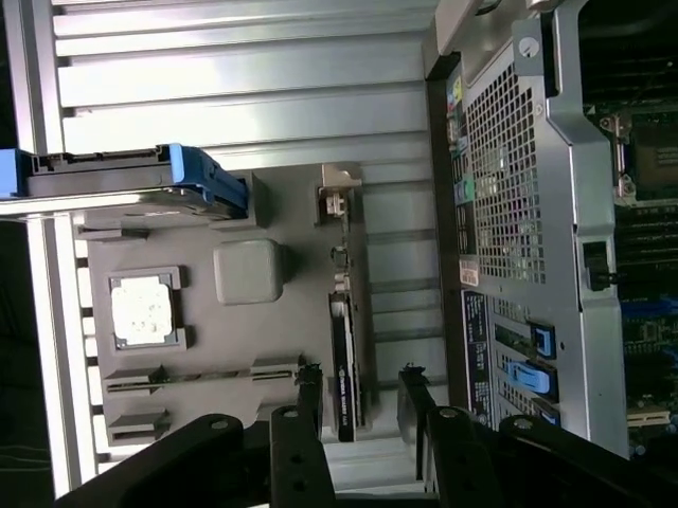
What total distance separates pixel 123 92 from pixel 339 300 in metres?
0.245

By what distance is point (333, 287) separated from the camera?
12.96 inches

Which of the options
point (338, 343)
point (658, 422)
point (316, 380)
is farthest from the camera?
point (658, 422)

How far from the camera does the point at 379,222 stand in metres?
0.332

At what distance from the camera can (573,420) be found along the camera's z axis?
0.584ft

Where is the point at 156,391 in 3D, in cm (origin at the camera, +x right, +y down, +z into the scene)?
(-14.4, 10.4, 32.7)

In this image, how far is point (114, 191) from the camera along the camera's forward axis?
6.98 inches

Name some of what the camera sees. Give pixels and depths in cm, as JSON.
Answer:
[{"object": "gray tray", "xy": [212, 333], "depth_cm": 32.7}]

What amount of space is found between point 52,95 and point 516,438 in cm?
39.5

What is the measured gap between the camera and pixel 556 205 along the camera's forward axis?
17.8 cm

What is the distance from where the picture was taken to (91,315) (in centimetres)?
33.0

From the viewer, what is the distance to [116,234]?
286 mm

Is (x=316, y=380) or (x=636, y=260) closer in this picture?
(x=316, y=380)

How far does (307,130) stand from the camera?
330 millimetres

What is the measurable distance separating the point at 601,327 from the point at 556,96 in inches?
3.93

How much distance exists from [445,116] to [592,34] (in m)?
0.126

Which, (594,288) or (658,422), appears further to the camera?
(658,422)

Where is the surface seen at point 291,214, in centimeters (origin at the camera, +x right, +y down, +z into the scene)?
(-3.6, -3.5, 32.8)
